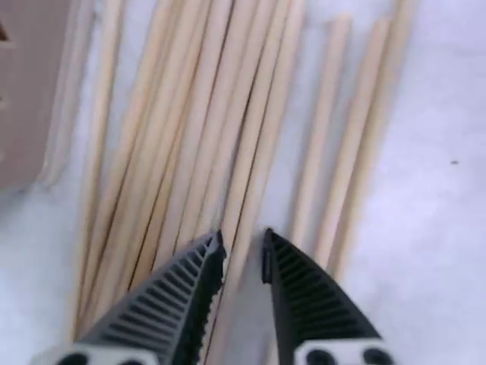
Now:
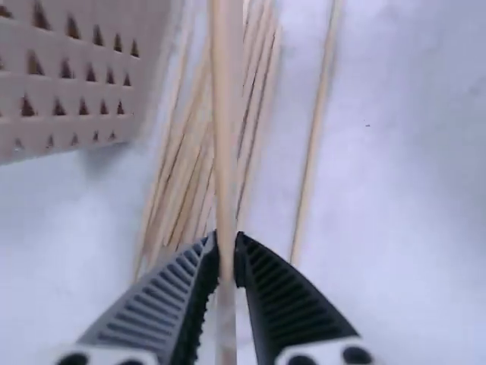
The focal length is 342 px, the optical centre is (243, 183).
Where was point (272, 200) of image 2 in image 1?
hidden
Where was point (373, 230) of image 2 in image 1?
[447, 321]
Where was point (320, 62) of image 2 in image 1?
[375, 45]
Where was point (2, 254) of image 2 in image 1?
out of view
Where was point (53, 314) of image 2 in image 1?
out of view
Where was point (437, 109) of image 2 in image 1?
out of view
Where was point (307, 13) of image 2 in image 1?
out of view
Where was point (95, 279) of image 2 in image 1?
out of view
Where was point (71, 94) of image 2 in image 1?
out of view
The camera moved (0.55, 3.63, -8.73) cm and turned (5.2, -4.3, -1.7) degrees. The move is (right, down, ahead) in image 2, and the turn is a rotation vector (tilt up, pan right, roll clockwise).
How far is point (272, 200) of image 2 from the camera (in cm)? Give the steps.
In image 1: hidden, so can't triangulate
Estimated depth ≈ 21.2 cm
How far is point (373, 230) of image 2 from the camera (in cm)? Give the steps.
In image 1: (447, 321)
Lens distortion: small
With the camera's turn undone = (447, 321) rotated by (-5.2, 4.3, 1.7) degrees = (489, 374)
Disparity in y = 374 − 230 = 144 px
Pixels from centre = 374 − 183 = 191 px
Depth = (focal length × move down − pixels from centre × move ahead) ÷ disparity = (342 × 3.63 − 191 × (-8.73)) ÷ 144 = (1241.46 − (-1667.43)) ÷ 144 = 2908.89 ÷ 144 = 20.2 cm
